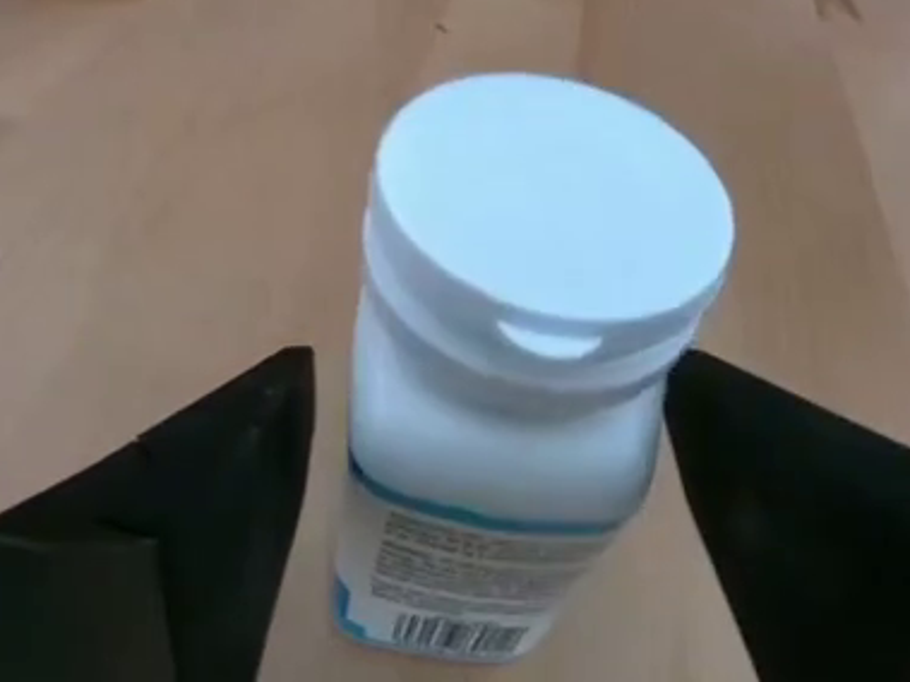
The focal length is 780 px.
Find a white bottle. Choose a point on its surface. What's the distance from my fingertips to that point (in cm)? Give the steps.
Where the fingertips would meet: at (489, 393), depth: about 11.0 cm
White bottle: at (546, 229), depth: about 8.1 cm
Forward = object depth - fingertip depth = 8.1 - 11.0 = -2.9 cm
Right of the fingertips: about 0.3 cm
Down from the fingertips: about -2.2 cm
Straight-line distance = sqrt(forward^2 + right^2 + down^2) = sqrt((-2.9)^2 + 0.3^2 + (-2.2)^2) = 3.7 cm
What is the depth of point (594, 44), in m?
0.270
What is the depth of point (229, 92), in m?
0.223
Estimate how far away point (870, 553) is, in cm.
6.2
